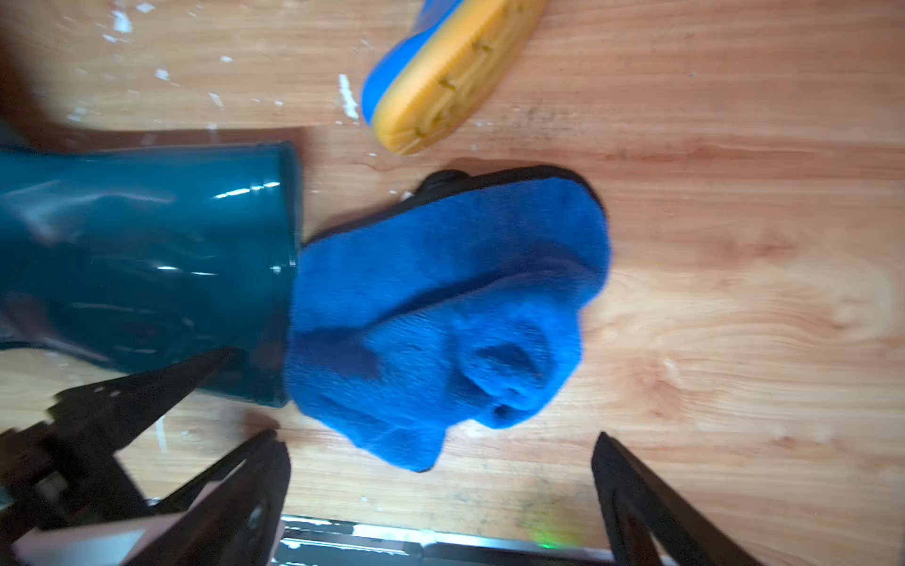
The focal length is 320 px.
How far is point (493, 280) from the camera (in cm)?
18.3
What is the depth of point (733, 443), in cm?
21.3
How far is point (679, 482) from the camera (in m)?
0.219
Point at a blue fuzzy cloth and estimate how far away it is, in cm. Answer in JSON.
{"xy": [444, 291], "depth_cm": 18.7}
